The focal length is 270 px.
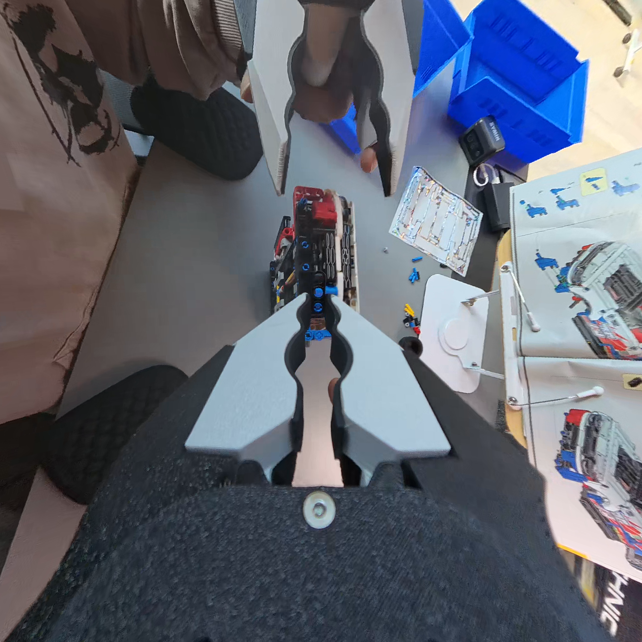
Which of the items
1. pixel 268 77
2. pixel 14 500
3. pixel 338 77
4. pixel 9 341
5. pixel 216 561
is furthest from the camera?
pixel 14 500

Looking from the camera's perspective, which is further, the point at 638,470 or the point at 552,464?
the point at 552,464

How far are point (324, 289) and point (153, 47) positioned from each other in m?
0.328

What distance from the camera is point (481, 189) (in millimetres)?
614

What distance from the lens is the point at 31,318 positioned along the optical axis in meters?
0.275

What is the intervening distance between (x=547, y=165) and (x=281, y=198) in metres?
2.141

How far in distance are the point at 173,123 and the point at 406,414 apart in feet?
1.654

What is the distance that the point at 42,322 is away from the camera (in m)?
0.289

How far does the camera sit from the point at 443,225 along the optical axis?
0.570 metres

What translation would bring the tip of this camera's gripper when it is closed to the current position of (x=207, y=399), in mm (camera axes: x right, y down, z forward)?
(-32, 36, -77)

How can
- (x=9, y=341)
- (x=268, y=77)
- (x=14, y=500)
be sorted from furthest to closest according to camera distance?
(x=14, y=500) → (x=9, y=341) → (x=268, y=77)

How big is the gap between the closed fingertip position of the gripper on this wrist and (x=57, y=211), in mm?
301

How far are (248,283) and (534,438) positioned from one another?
47.4cm

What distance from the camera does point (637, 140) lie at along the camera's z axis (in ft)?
6.994

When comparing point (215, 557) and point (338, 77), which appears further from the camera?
point (338, 77)

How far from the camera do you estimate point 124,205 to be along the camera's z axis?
1.247 ft

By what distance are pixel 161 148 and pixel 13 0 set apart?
19.3cm

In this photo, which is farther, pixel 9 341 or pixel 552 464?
pixel 552 464

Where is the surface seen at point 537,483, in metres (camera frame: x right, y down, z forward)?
(0.303, 0.228, 0.378)

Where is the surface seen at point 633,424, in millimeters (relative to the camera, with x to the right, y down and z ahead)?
(359, 119, 310)

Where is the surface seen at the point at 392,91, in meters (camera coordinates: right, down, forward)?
(0.040, -0.129, 0.151)

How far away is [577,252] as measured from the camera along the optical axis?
0.340 metres

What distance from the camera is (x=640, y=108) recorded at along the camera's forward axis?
2175 millimetres

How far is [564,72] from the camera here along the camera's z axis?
62.8cm

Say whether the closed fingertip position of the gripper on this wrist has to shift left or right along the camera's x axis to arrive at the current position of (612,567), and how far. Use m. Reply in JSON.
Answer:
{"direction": "right", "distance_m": 0.355}

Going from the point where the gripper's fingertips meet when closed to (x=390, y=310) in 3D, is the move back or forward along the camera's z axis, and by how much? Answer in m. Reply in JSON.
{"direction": "forward", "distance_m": 0.364}

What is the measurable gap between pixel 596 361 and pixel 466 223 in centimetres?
37.5
